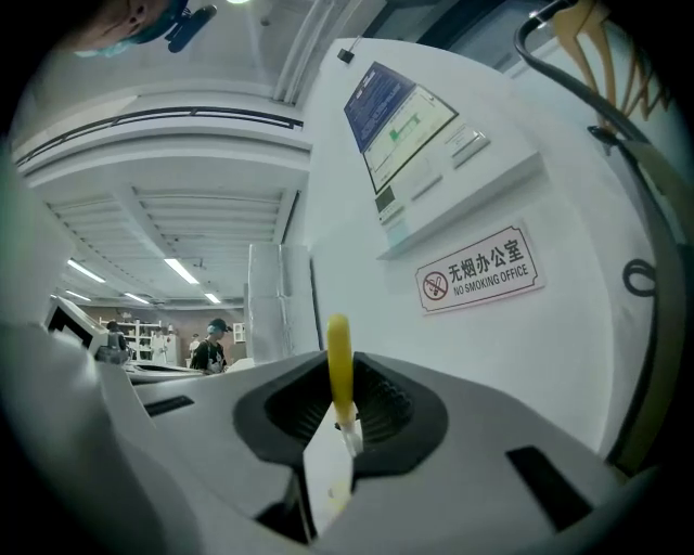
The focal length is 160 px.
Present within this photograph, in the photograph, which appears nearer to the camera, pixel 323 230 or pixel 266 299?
pixel 266 299

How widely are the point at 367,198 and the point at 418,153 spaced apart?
0.27 m

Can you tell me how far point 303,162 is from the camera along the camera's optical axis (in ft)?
4.00

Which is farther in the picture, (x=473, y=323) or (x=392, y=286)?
(x=392, y=286)

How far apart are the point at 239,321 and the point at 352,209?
6.26 metres

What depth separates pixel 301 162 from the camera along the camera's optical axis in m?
1.21

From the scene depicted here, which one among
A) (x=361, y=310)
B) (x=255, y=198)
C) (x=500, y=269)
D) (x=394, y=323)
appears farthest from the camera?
(x=255, y=198)

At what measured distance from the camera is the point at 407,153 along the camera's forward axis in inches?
13.42

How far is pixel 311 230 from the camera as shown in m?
1.10

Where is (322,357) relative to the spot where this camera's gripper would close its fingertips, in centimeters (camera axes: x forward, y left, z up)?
(-1.1, 0.9, 0.1)

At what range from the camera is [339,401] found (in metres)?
0.09

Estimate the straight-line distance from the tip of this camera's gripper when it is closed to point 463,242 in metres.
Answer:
0.32

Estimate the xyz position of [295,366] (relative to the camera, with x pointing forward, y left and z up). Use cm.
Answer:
(8.2, 2.9, -5.2)

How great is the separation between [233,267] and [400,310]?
362.9cm

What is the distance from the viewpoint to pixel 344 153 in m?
0.73

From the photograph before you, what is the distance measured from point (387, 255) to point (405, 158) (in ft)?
0.85

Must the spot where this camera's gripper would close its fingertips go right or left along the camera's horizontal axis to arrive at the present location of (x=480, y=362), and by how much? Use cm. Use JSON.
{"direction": "right", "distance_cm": 26.0}

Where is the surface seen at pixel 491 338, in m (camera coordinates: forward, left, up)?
(0.228, -0.261, -0.117)

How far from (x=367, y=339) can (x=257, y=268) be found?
706mm

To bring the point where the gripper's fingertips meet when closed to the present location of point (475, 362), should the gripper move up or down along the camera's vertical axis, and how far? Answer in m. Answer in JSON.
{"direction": "down", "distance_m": 0.119}

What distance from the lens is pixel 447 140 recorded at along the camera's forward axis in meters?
0.24

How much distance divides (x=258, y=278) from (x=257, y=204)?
140.6 centimetres

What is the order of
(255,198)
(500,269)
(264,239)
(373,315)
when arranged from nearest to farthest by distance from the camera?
(500,269) < (373,315) < (255,198) < (264,239)

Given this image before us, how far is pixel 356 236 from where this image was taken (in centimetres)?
63.1

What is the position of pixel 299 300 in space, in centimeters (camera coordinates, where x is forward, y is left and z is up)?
(90.8, 27.3, -15.2)

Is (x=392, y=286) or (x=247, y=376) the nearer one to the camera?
(x=247, y=376)

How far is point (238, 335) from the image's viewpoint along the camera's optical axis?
5019 millimetres
